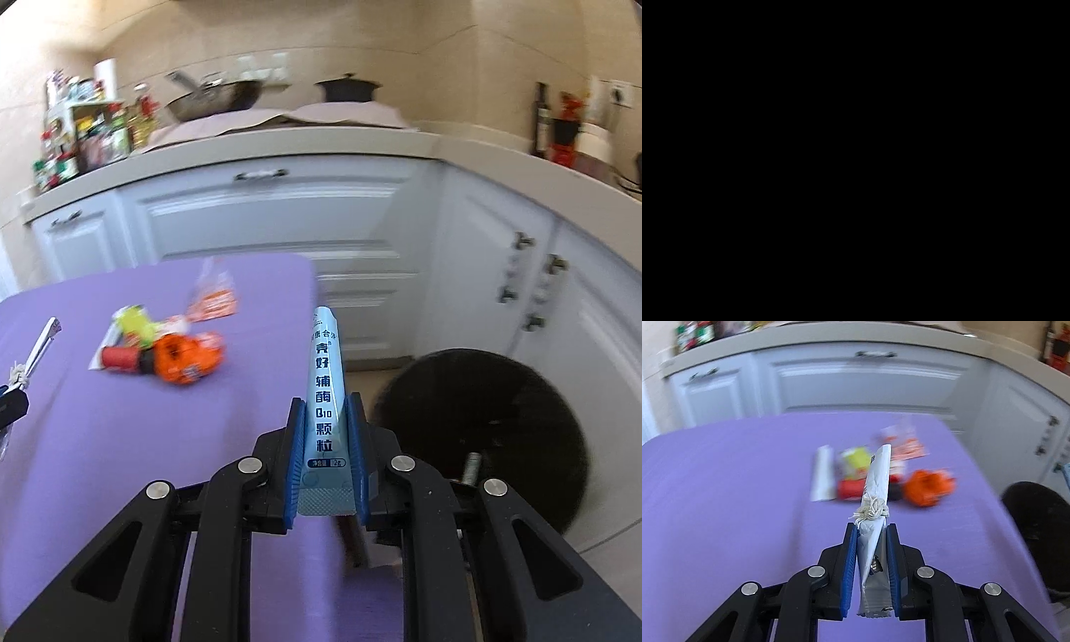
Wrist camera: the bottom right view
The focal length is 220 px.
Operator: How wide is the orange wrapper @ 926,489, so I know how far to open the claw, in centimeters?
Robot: 4.0 centimeters
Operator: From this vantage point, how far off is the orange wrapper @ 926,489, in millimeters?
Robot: 228 millimeters
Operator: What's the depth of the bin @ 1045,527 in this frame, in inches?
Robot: 15.9 inches
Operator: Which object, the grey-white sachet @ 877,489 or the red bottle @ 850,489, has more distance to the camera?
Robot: the red bottle
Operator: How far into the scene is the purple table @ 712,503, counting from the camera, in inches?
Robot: 8.8 inches
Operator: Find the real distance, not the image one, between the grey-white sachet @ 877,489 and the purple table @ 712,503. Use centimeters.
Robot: 22.9 centimeters
